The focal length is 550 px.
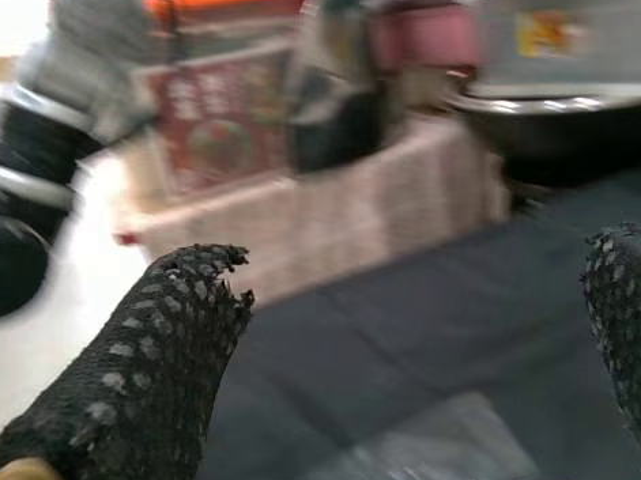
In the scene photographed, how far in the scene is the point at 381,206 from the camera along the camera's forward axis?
0.84 meters

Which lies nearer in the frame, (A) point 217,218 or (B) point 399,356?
(B) point 399,356

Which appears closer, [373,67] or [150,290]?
[150,290]

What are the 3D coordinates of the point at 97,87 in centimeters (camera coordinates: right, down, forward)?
(-14.2, -9.7, 36.2)

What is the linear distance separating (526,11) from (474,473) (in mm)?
530

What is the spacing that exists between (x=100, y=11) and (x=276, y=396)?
273 millimetres

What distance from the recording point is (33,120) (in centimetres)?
34.9

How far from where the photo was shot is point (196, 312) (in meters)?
0.08

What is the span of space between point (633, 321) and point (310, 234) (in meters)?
0.74

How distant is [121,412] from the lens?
2.53 inches

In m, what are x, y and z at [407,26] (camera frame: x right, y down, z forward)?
(0.139, -0.342, 0.872)

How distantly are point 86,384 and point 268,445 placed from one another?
30.8 cm

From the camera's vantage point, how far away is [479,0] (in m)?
0.68

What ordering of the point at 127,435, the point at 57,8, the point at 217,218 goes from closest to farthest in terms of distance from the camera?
the point at 127,435 → the point at 57,8 → the point at 217,218

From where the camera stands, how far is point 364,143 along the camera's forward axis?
32.29 inches

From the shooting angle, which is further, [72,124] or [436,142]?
[436,142]

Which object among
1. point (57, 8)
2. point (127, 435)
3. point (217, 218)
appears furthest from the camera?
point (217, 218)

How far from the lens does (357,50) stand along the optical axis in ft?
2.64

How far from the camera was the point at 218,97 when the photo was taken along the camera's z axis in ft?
2.44

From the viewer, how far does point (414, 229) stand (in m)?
0.88

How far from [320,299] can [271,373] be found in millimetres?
98

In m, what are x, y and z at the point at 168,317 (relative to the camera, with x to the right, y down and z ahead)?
(-0.020, 0.010, 0.076)

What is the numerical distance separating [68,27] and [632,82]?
0.52 m
